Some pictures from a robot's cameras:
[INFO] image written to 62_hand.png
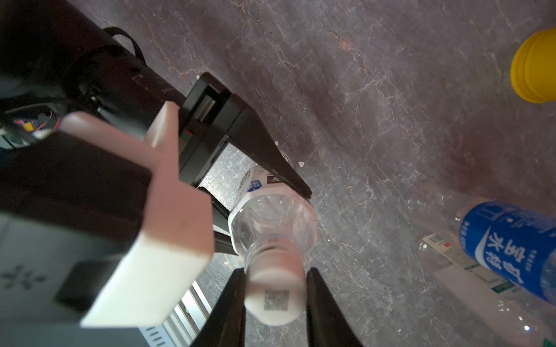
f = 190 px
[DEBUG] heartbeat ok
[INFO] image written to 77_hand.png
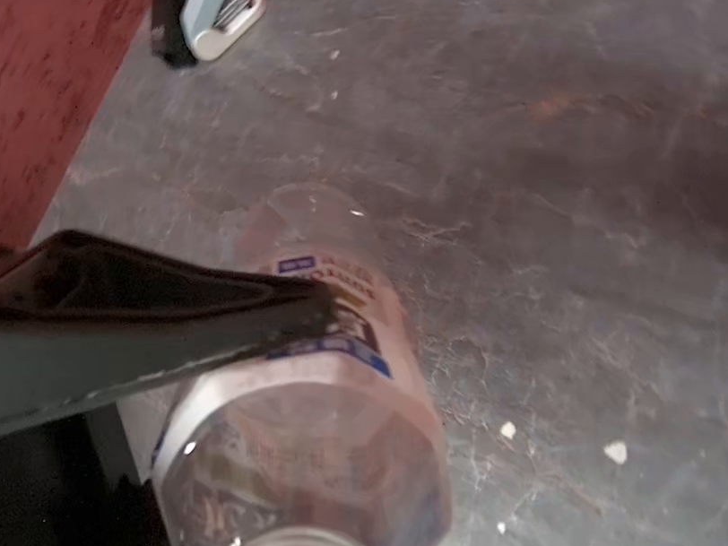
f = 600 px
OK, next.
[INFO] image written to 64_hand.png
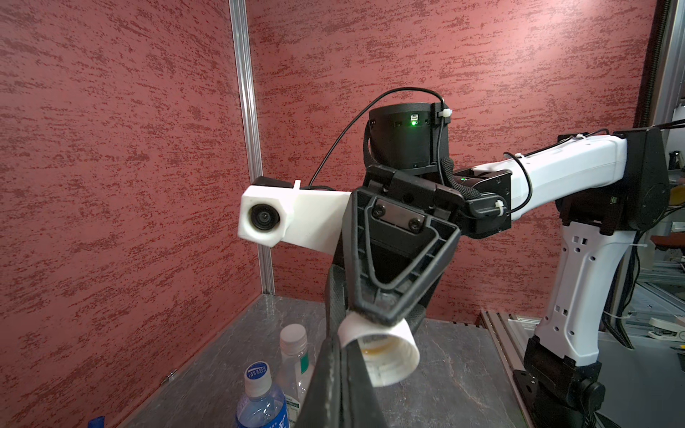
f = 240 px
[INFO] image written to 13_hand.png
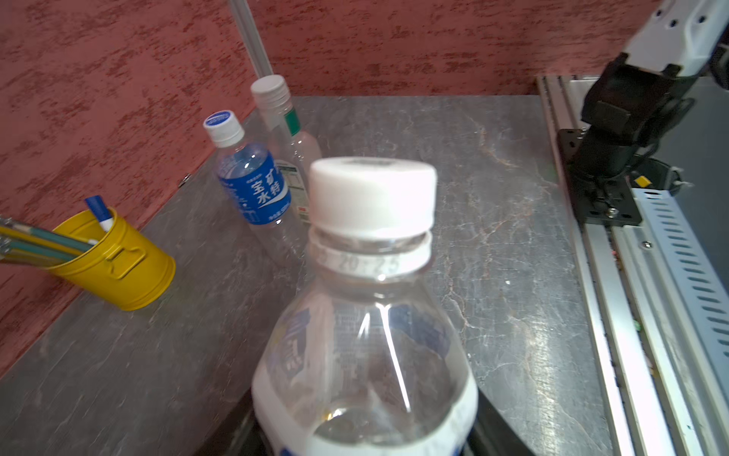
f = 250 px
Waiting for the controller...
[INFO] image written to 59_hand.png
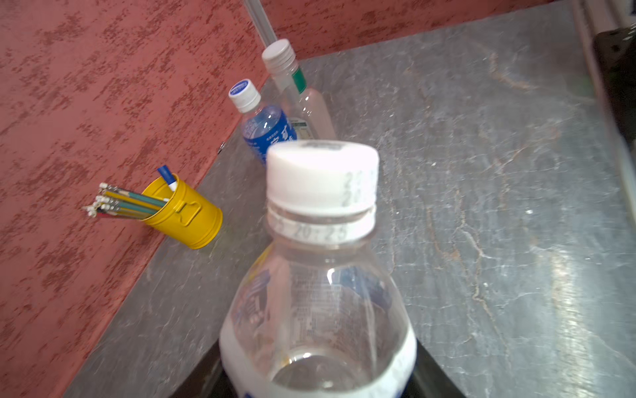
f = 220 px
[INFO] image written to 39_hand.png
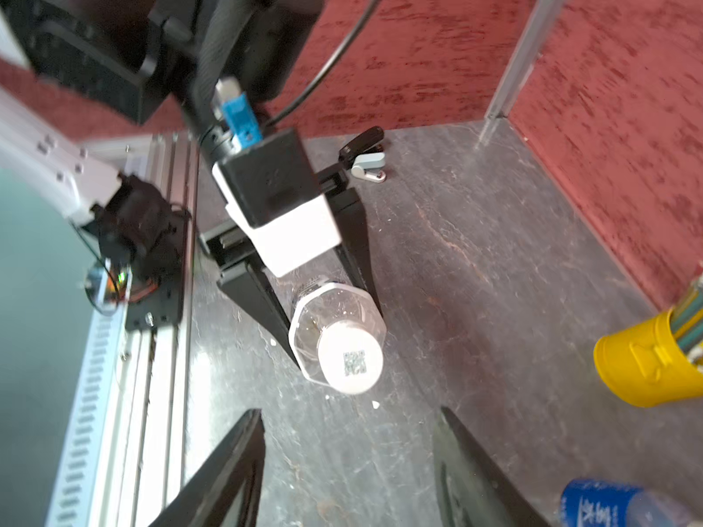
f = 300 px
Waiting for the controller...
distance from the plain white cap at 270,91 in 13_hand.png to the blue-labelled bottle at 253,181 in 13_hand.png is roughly 96 mm
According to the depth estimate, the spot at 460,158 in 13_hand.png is 475 mm from the camera.
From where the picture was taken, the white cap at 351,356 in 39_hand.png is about 138 mm away.
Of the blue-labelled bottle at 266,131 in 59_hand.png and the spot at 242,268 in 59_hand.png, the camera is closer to the blue-labelled bottle at 266,131 in 59_hand.png.
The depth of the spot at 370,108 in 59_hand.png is 474 mm.
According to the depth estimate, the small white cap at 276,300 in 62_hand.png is 85 mm from the camera.
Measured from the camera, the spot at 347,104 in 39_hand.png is 658 mm away.
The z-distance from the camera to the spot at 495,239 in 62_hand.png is 179 mm.
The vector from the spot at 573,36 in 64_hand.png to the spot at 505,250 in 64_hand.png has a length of 503 mm.
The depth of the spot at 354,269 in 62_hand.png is 326 mm.
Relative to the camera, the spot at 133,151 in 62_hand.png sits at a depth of 61 mm.
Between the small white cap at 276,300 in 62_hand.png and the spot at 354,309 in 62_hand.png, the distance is 335 mm.
